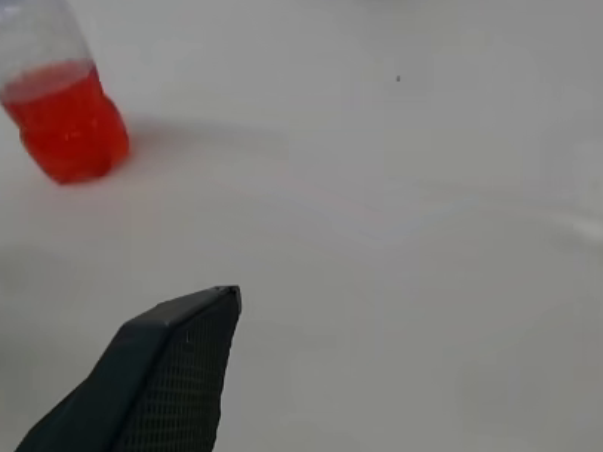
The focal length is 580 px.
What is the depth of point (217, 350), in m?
0.09
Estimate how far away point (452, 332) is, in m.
0.25
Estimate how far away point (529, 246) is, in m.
0.28
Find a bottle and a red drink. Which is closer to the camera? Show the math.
Bottle: at (14, 21), depth ≈ 31.6 cm
Red drink: at (68, 122), depth ≈ 35.4 cm
Depths: 31.6 < 35.4
Closer to the camera: bottle
